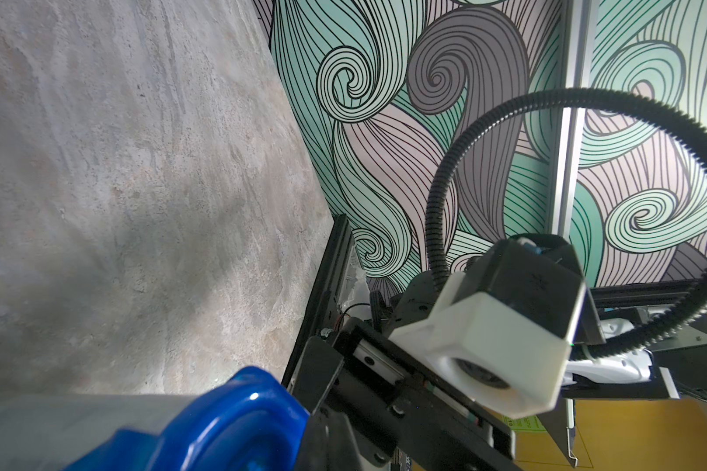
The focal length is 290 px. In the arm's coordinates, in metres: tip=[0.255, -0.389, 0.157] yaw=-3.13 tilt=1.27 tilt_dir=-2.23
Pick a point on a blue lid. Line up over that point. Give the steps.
Blue lid: pixel (214, 467)
Where the gripper would land: (74, 408)
Gap right in the picture: about -0.031 m, after correcting for the viewing angle (in raw pixels, the point is right of the landing spot)
Gap up in the picture: about -0.007 m
Picture right, in the arm's axes = (cos(yaw), sin(yaw)) = (cos(-3.13), sin(-3.13)) = (-1.000, -0.012)
Picture up, in the arm's axes = (-sin(yaw), cos(yaw)) = (0.012, -1.000)
Move = gap right * picture right + gap up * picture up = -0.031 * (-1.000, -0.012) + (-0.007) * (0.012, -1.000) = (0.031, 0.007) m
Goal = tip + move = (0.255, -0.389) + (0.031, 0.007) = (0.286, -0.382) m
Length of the move = sqrt(0.031^2 + 0.007^2) = 0.032 m
Lined up to begin with (within 0.02 m)? 0.032 >= 0.02, so no
